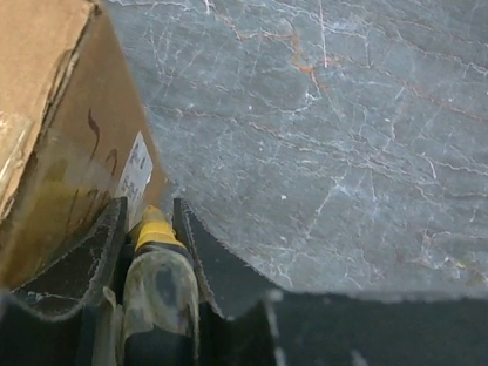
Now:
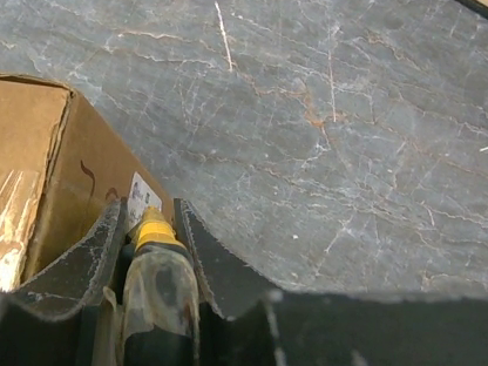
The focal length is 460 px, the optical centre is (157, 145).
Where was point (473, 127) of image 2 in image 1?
[479, 67]
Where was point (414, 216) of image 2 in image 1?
[414, 169]
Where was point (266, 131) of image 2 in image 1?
[250, 81]
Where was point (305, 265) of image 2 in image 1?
[295, 228]
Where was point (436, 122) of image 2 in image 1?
[439, 63]
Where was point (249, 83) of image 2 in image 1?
[229, 27]
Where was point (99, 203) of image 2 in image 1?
moved
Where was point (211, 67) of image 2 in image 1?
[186, 9]
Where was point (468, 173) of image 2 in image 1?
[474, 119]
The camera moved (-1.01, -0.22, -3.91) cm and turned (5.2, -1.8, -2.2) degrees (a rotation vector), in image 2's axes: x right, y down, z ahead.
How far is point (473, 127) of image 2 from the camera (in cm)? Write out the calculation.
Same point in image 1: (479, 67)
Lens distortion: too large to triangulate
Depth ~ 32.6 cm
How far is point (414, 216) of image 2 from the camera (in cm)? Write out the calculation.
Same point in image 1: (414, 169)
Lens distortion: small
With the camera's turn undone = (414, 169) rotated by (-5.2, 1.8, 2.2) degrees = (434, 222)
Shift in x = 434 - 414 = 20 px
Pixels from centre = 434 - 157 = 277 px
Depth = (focal length * move right - pixels from centre * move ahead) / shift = (460 * (-1.01) - 277 * (-3.91)) / 20 = (-464.6 - (-1083.07)) / 20 = 618.47 / 20 = 30.9 cm
